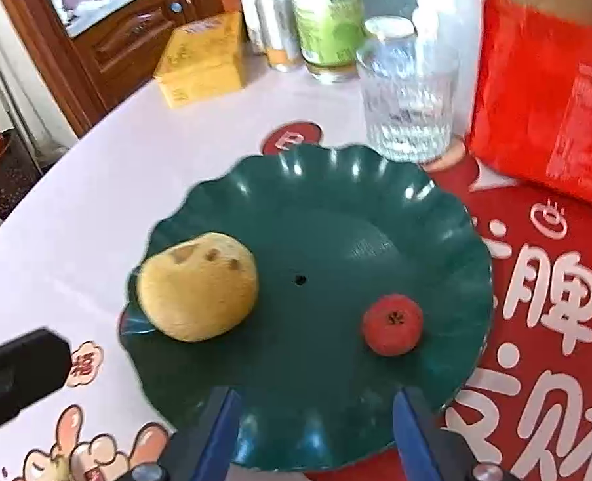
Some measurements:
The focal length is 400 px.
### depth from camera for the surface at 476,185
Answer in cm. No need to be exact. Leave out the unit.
30

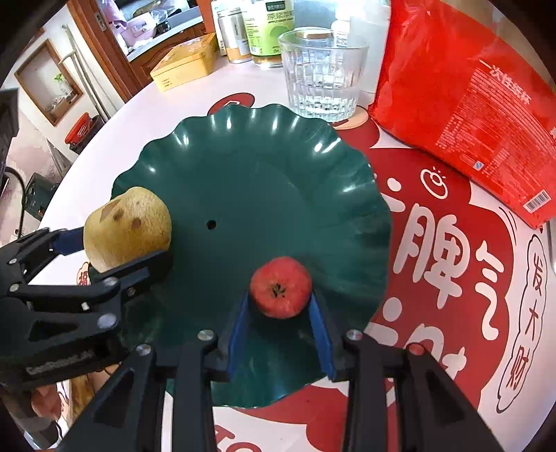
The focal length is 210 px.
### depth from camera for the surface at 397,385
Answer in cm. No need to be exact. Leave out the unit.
6

